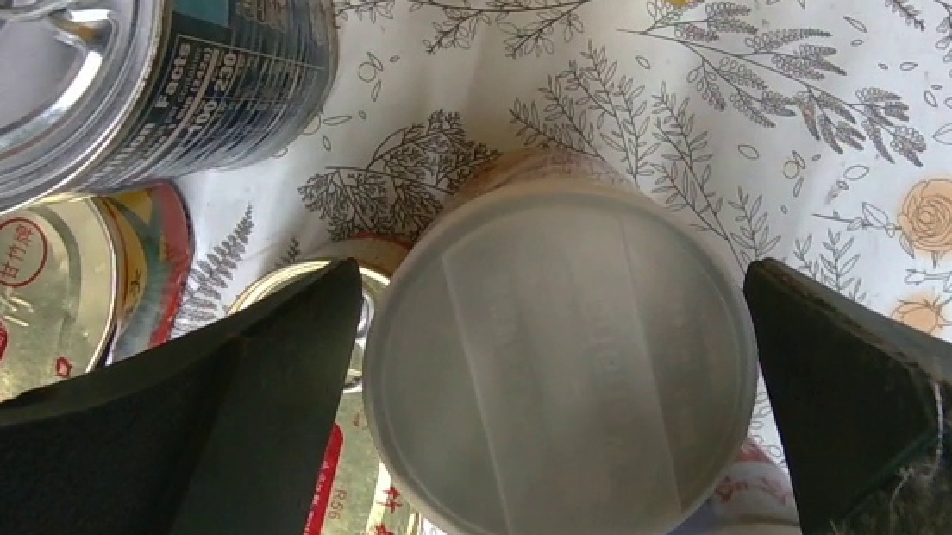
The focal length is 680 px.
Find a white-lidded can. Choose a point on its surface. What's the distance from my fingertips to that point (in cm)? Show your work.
Where the fingertips would meet: pixel (554, 277), depth ≈ 14.9 cm
White-lidded can: pixel (563, 366), depth ≈ 11.0 cm
Forward = object depth − fingertip depth = 11.0 − 14.9 = -3.9 cm
Right of the fingertips ≈ 0.2 cm
Down from the fingertips ≈ 1.0 cm
Straight-line distance = √(forward² + right² + down²) = √((-3.9)² + 0.2² + 1.0²) = 4.0 cm
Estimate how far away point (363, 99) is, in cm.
22.1
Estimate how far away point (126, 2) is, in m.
0.11
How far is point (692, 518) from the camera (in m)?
0.12
